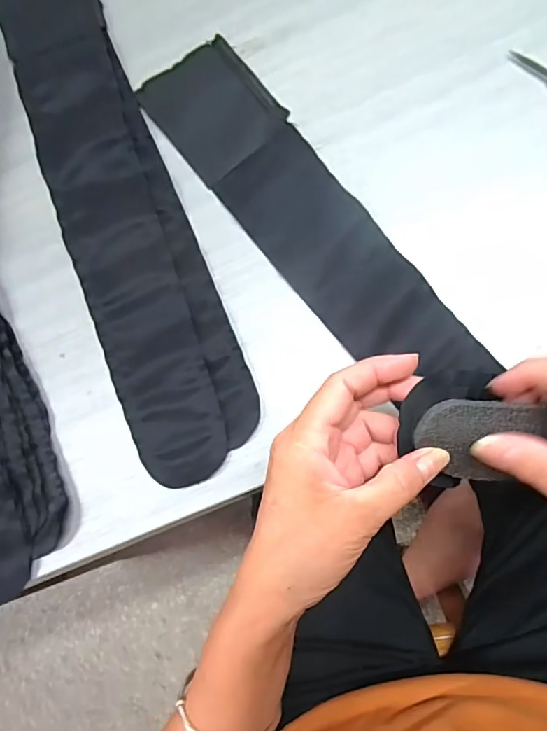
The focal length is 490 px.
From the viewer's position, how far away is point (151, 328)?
0.363m

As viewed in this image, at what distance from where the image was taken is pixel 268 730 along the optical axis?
261mm

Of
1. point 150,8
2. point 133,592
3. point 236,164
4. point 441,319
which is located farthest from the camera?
point 133,592

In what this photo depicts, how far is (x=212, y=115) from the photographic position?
39.1 centimetres

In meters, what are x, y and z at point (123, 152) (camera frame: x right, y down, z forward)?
(-0.104, -0.146, 0.395)

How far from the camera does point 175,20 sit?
412mm

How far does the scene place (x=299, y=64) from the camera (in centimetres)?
39.0

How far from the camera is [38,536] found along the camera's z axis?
350 mm

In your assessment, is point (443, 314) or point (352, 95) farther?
point (352, 95)

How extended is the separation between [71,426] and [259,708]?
0.228 metres

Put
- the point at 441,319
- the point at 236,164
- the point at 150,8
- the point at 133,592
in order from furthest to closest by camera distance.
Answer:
the point at 133,592, the point at 150,8, the point at 236,164, the point at 441,319

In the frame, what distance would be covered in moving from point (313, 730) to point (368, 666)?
0.066m

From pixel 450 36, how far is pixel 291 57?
112mm

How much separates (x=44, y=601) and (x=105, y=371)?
38.31 inches

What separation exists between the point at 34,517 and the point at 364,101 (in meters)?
0.373

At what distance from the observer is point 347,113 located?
1.236 ft

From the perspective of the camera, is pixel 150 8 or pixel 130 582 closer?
pixel 150 8

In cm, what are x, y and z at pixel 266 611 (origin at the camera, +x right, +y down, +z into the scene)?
(-0.4, 12.3, 23.0)

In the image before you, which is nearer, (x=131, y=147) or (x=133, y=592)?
(x=131, y=147)

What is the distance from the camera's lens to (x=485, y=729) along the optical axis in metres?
0.279

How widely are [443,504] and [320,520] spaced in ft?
1.514

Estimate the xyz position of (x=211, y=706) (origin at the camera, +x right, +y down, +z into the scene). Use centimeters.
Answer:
(-3.4, 18.6, 24.5)

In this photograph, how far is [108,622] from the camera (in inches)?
40.84
